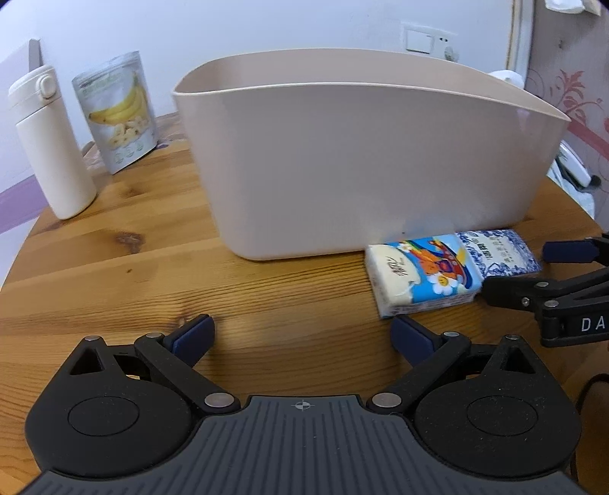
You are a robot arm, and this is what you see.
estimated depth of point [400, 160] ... 129 mm
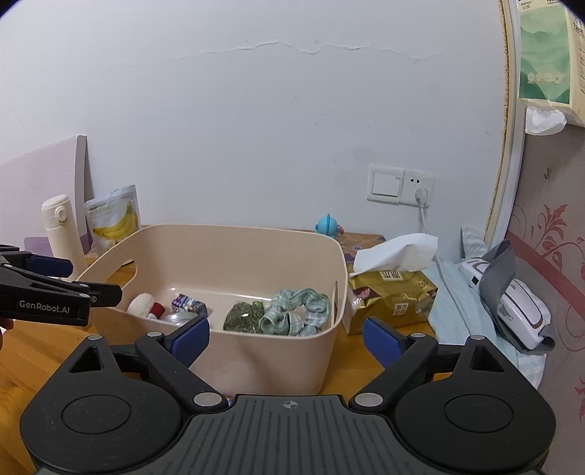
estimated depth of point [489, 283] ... 418 mm
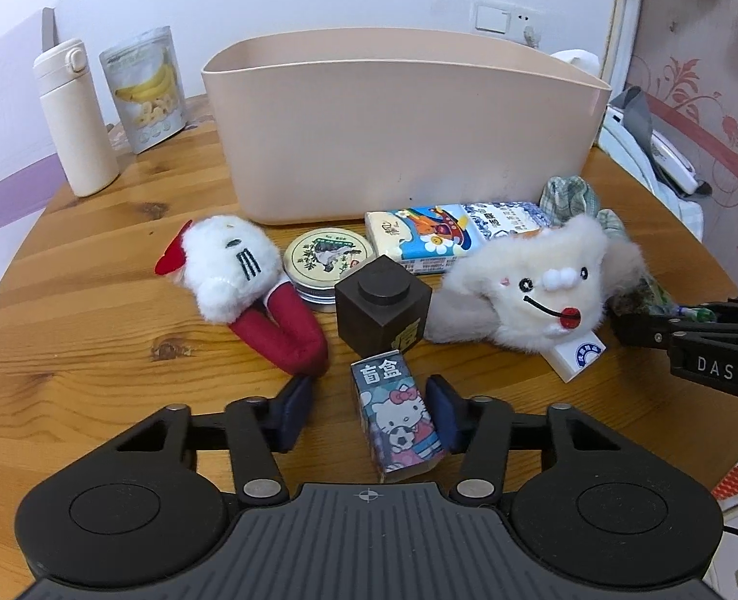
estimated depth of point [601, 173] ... 345 mm
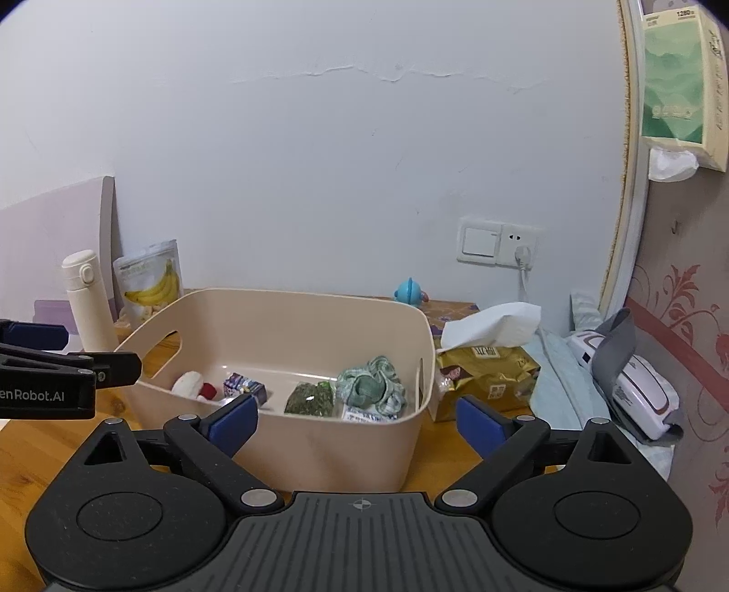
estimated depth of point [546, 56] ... 456 mm
